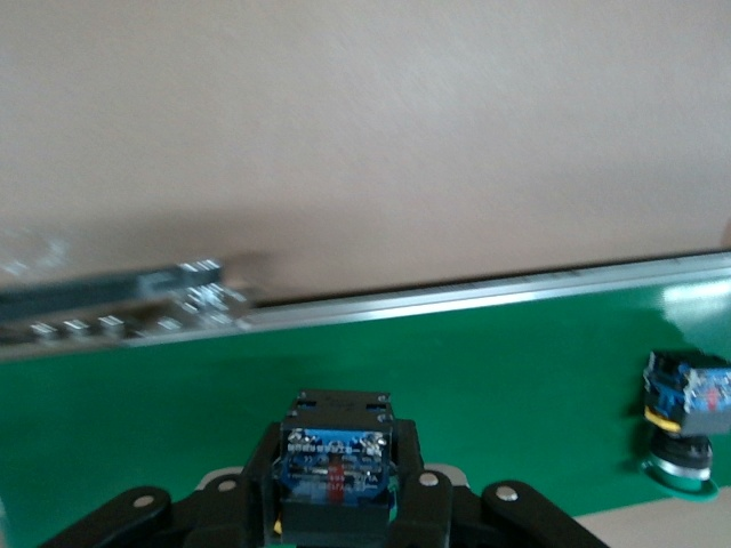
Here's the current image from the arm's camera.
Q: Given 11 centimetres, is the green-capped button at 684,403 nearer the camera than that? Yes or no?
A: no
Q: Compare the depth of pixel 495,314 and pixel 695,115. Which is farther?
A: It's pixel 695,115.
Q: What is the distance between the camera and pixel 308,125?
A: That's 25.4 centimetres.
